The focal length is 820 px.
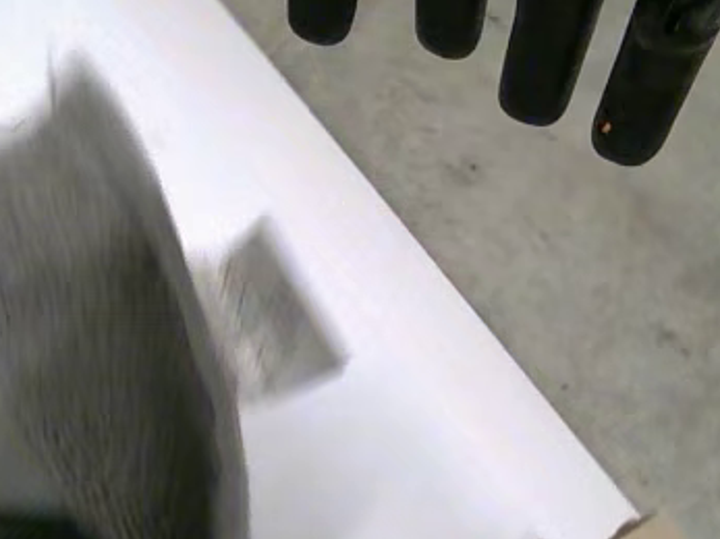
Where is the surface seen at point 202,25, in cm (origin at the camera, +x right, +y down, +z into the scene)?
(-13.4, -20.6, 69.4)

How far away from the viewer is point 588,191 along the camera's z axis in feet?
2.14

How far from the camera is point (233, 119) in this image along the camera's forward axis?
608mm

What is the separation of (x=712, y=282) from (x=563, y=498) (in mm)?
196

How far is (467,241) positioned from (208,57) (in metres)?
0.26

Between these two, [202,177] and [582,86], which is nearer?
[202,177]

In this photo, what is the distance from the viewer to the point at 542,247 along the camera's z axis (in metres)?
0.67

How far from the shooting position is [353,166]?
72.8cm

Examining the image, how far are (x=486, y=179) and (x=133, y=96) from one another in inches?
11.87

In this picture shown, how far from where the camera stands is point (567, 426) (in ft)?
2.23

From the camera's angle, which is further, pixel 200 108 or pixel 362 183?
pixel 362 183

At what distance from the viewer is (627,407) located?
2.167 feet

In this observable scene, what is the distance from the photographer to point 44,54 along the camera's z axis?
0.48m

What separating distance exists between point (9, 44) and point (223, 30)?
29.2 centimetres

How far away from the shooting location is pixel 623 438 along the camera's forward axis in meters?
0.66

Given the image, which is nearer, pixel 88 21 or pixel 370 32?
pixel 88 21

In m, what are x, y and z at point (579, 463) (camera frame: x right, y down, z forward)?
(0.171, 0.152, 0.646)

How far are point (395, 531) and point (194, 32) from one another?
17.58 inches

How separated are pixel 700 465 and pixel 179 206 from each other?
44.6cm

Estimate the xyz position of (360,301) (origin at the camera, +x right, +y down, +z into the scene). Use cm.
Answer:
(-0.1, 2.2, 55.4)

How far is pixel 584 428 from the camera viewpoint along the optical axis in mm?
677
